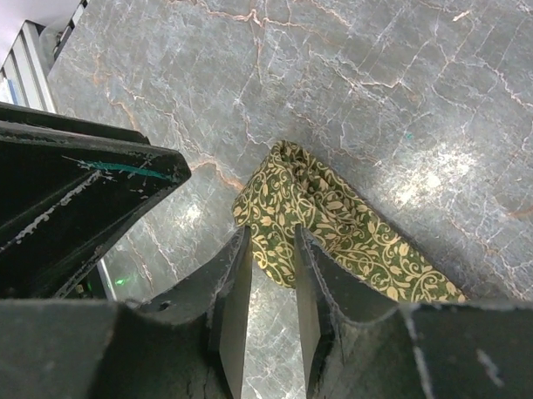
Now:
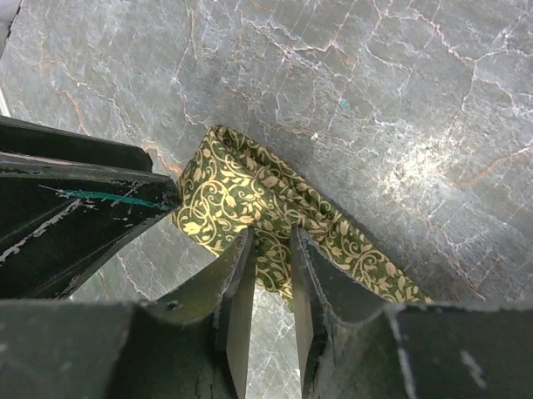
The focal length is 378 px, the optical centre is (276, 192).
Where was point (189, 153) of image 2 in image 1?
[250, 170]
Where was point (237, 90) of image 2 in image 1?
[302, 115]
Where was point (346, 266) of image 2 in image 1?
[406, 284]
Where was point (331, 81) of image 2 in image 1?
[397, 115]
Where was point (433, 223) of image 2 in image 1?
[490, 247]
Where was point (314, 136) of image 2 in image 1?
[378, 163]
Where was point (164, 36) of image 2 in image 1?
[229, 60]
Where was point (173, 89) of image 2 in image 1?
[235, 109]
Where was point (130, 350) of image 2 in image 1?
on the gripper
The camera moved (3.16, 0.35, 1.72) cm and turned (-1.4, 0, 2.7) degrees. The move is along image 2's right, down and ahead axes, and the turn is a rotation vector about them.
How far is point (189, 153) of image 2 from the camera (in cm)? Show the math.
Match in image 1: (250, 170)
Lens distortion: small
Without the rotation = (250, 170) rotated by (1.4, 0, -2.7) degrees = (249, 162)
Shift in x = 249 - 189 = 60 px
Pixels from centre = 249 - 276 = -27 px
Depth = (focal length · move right - pixels from centre · move ahead) / shift = (378 · 3.16 - (-27) · 1.72) / 60 = (1194.48 - (-46.44)) / 60 = 1240.92 / 60 = 20.7 cm
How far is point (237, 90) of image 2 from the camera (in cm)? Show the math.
Match in image 1: (302, 115)
Lens distortion: small
Without the rotation = (302, 115) rotated by (1.4, 0, -2.7) degrees = (298, 104)
Shift in x = 298 - 237 = 61 px
Pixels from centre = 298 - 276 = 22 px
Depth = (focal length · move right - pixels from centre · move ahead) / shift = (378 · 3.16 - 22 · 1.72) / 61 = (1194.48 - 37.84) / 61 = 1156.64 / 61 = 19.0 cm
